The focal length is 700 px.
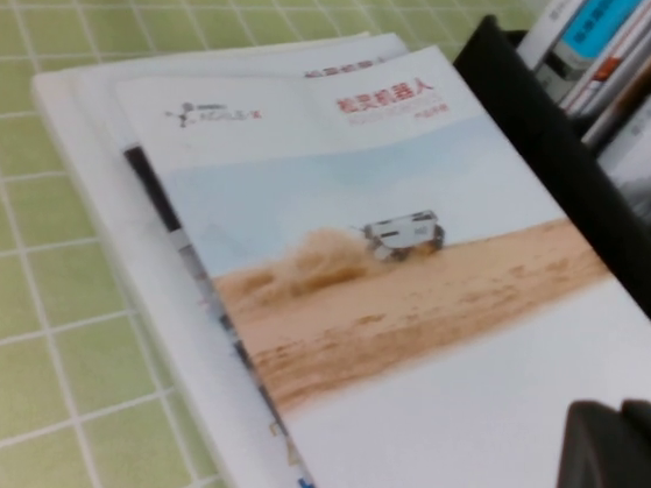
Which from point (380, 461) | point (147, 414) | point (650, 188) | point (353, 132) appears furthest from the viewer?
point (650, 188)

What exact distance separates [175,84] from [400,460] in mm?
216

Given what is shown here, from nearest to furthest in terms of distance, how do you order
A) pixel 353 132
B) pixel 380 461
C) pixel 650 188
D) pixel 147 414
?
1. pixel 380 461
2. pixel 147 414
3. pixel 353 132
4. pixel 650 188

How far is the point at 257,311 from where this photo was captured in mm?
299

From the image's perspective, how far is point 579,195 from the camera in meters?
0.404

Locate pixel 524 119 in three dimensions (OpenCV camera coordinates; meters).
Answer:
(0.120, -0.075, 0.428)

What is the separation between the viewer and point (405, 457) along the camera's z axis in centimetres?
28.1

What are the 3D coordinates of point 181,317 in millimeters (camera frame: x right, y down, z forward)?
(-60, 30, 291)

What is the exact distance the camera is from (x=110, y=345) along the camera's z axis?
0.339 meters

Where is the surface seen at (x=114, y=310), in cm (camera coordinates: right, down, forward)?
(-10.4, 3.3, 35.0)

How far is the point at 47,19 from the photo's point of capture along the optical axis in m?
0.446

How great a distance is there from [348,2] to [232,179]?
0.284m

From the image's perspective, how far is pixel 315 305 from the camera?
1.016ft

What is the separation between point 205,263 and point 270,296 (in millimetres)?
32

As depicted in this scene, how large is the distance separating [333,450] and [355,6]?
15.56 inches

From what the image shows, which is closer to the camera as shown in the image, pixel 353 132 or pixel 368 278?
pixel 368 278

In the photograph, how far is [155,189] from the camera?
322mm

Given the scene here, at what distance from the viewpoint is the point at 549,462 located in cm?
30.2

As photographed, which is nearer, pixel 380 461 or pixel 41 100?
pixel 380 461

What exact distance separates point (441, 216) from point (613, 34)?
0.497 feet

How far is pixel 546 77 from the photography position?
1.453ft

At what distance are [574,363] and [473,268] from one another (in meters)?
0.066
